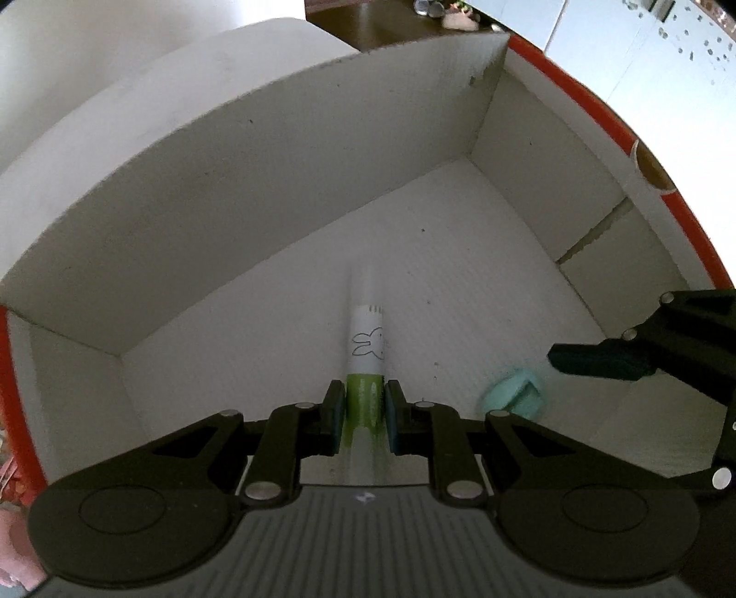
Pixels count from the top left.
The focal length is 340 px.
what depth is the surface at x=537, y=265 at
The surface at x=537, y=265 sits about 202 millimetres away.
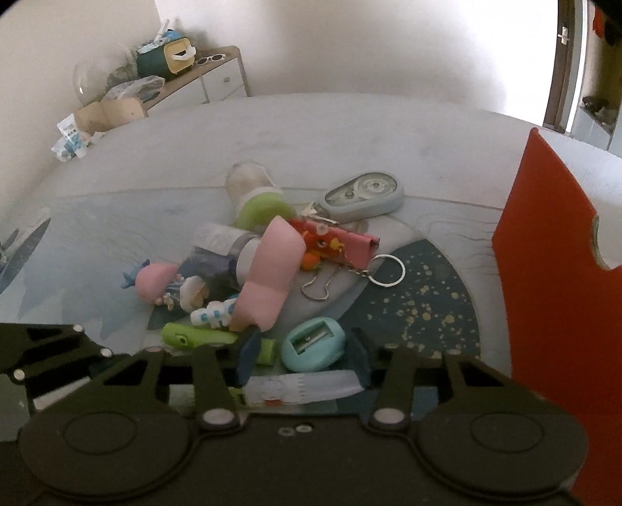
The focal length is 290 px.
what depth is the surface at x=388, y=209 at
The surface at x=388, y=209 sits about 222 millimetres away.
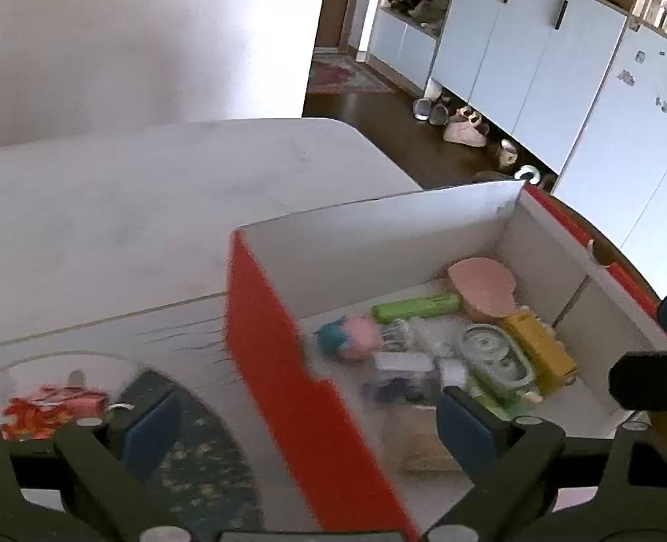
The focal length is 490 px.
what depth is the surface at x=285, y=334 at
The surface at x=285, y=334 sits about 251 millimetres away.
